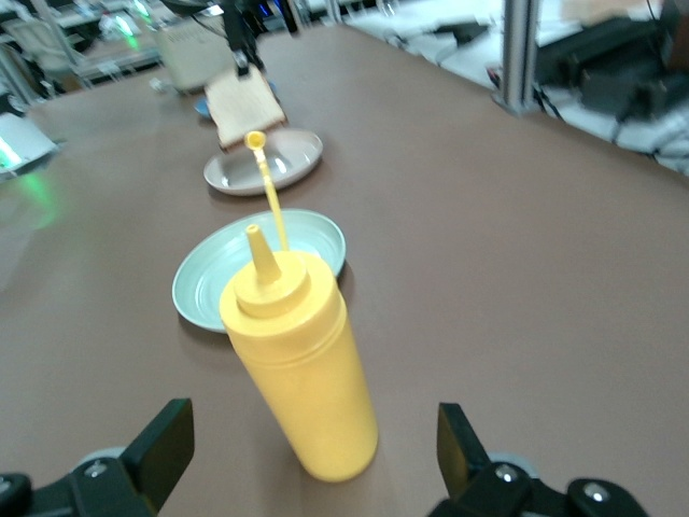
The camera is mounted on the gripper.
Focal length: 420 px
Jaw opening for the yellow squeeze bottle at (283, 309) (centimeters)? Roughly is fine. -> 6 centimeters
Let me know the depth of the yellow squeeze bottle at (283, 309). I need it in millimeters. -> 191 millimeters
